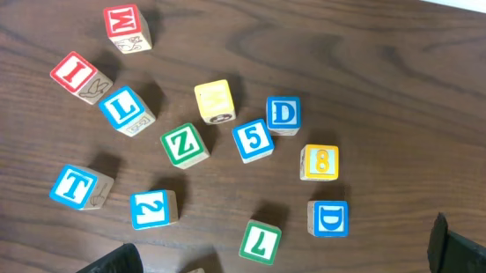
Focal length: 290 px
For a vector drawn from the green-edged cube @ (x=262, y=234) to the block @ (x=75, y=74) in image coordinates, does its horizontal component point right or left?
left
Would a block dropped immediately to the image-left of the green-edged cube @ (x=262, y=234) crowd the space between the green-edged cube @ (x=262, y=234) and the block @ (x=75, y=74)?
yes
